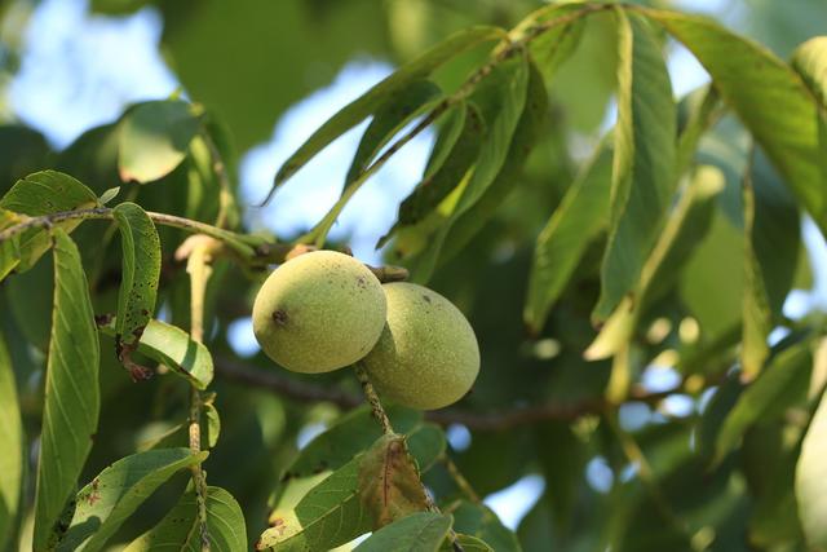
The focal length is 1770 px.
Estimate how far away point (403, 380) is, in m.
0.571
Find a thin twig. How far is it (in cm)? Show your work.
Position in the image: (438, 418)
Opposite edges: (217, 371), (679, 391)
Apparent span = √((679 - 217)² + (391 - 371)²) = 462 px
Physical span ≈ 22.3 cm
Distance from the camera = focal length · physical span / apparent span = 1770 · 22.3 / 462 = 85.4 cm
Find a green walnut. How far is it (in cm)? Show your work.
Position in the image: (319, 312)
Opposite edges: (256, 335), (381, 290)
Apparent span = √((381 - 256)² + (335 - 290)²) = 133 px
Physical span ≈ 4.2 cm
Distance from the camera = focal length · physical span / apparent span = 1770 · 4.2 / 133 = 55.9 cm
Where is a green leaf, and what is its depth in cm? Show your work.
Position in the image: (637, 160)
Opposite edges: (604, 318), (645, 21)
Apparent span = √((645 - 604)² + (318 - 21)²) = 300 px
Physical span ≈ 10.9 cm
Distance from the camera = focal length · physical span / apparent span = 1770 · 10.9 / 300 = 64.3 cm
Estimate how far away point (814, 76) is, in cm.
66.5
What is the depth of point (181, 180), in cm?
69.9
